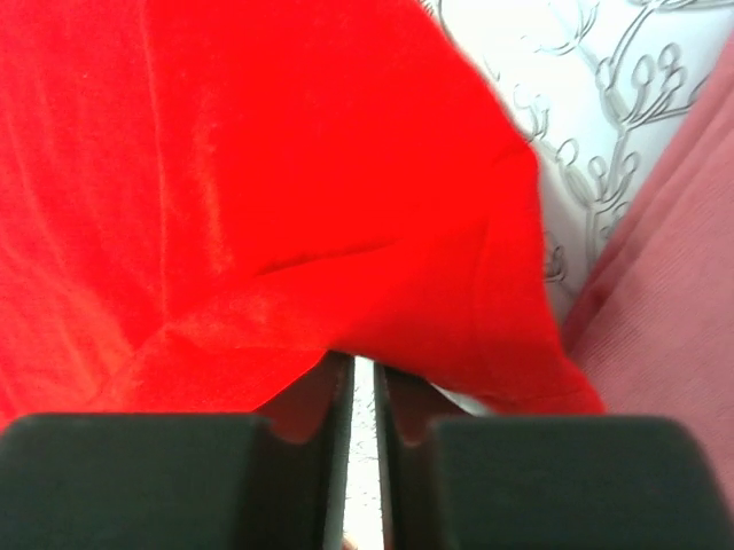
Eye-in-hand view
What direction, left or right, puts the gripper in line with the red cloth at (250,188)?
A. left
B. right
A
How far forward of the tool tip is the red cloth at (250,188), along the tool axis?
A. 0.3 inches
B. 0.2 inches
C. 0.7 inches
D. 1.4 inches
D
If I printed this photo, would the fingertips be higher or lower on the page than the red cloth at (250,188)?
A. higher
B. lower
B
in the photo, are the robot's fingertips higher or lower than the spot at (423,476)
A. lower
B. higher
B
